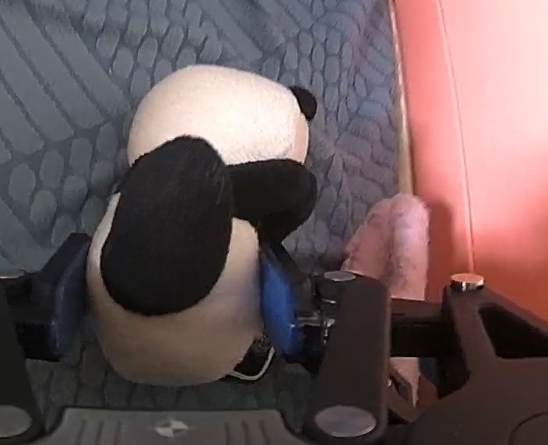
(1) Depth ordering question: the small panda plush near 175,245 in front of the point at 526,351 relative to the camera? Answer yes or no. (Use "null" if it's out of view.)
Solution: no
